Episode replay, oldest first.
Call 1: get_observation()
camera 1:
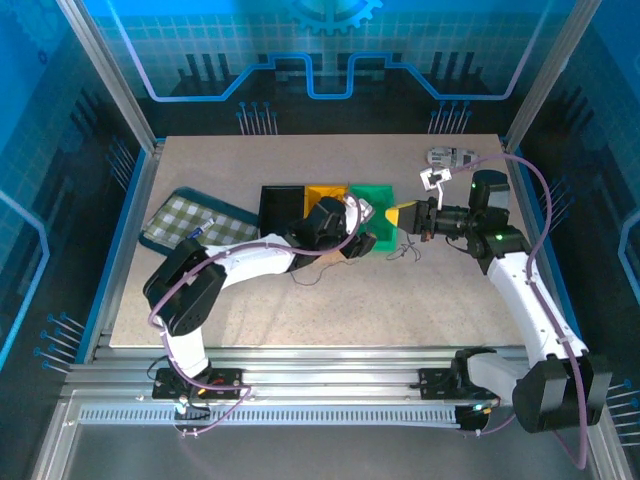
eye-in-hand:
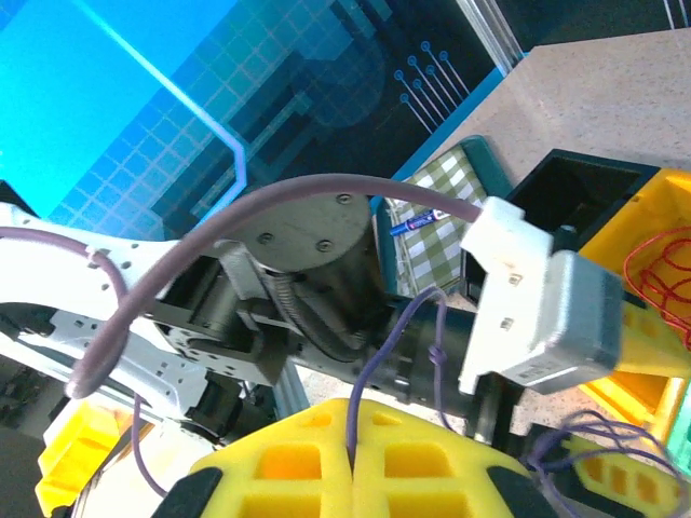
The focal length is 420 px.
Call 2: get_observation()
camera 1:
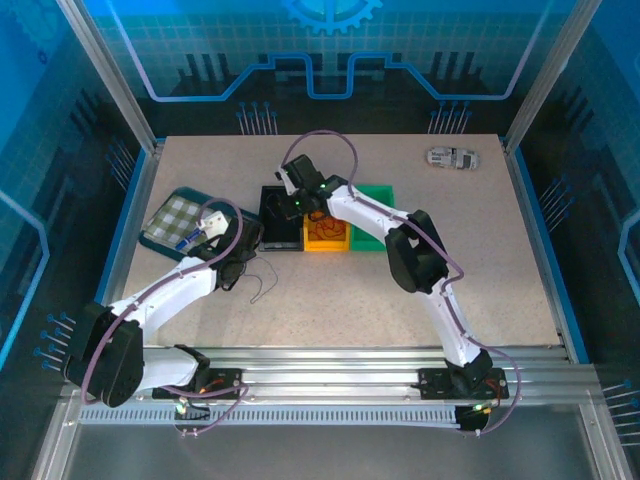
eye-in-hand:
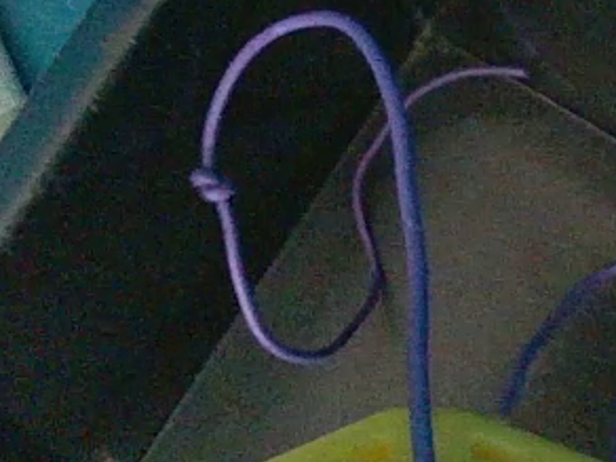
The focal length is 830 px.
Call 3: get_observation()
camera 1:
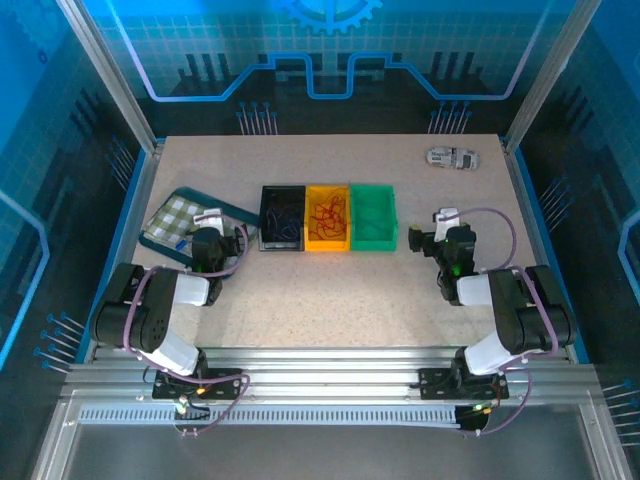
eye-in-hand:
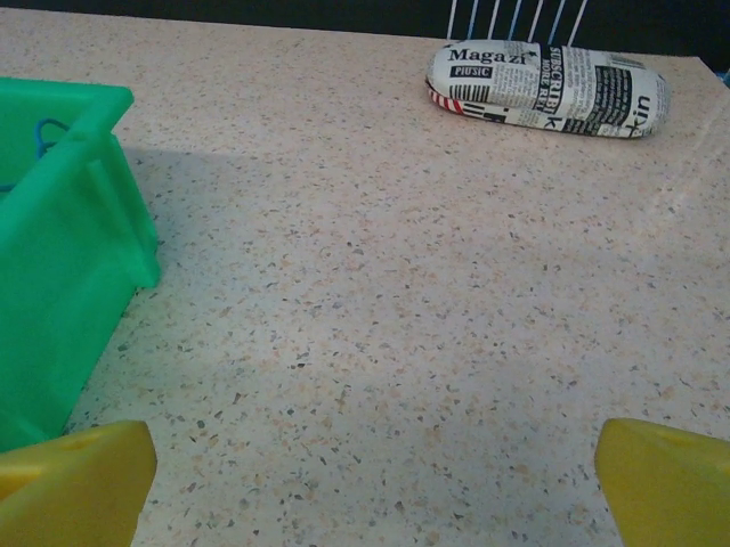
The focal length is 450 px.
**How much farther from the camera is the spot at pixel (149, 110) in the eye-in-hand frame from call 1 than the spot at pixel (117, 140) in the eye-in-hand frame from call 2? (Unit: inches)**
22.5 inches

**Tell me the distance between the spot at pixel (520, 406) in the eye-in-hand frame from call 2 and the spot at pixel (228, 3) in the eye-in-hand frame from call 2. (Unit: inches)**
3.6 inches

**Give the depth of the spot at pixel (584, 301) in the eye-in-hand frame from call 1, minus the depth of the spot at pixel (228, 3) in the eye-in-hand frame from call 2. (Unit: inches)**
0.9 inches

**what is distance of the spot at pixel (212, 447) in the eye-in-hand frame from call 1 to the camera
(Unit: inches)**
21.5 inches

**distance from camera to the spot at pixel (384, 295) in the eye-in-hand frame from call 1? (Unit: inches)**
8.4 inches

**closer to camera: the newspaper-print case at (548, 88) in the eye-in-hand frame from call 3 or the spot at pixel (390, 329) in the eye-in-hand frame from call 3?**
the spot at pixel (390, 329) in the eye-in-hand frame from call 3

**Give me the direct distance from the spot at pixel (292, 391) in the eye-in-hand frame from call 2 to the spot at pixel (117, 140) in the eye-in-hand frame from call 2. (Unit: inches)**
3.0 inches

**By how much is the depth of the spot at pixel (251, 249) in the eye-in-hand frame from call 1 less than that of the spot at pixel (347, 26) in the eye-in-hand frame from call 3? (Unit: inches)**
9.0 inches

